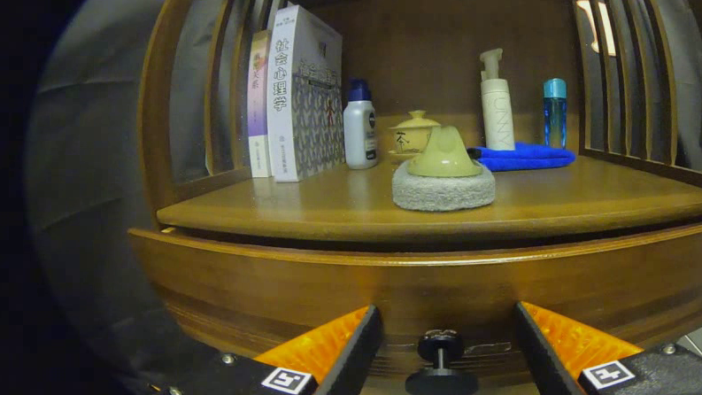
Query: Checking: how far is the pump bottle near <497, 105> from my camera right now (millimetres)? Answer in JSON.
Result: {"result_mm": 355}
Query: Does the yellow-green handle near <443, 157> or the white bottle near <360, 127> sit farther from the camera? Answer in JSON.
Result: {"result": "white bottle"}
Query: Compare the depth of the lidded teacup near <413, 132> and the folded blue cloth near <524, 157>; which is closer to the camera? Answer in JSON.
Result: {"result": "folded blue cloth"}
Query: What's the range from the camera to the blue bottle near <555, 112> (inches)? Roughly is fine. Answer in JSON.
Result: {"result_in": 13}
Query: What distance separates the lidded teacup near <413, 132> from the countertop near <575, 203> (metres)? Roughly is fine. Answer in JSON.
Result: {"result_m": 0.25}
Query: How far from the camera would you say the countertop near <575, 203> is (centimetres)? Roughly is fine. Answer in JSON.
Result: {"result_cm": 15}
